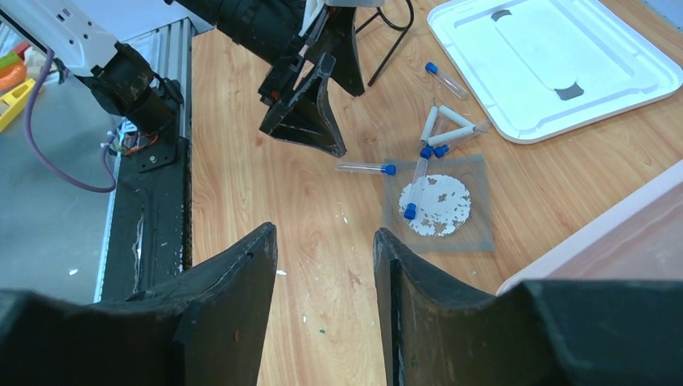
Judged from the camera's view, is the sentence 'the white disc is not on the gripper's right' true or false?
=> false
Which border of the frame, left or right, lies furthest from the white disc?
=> left
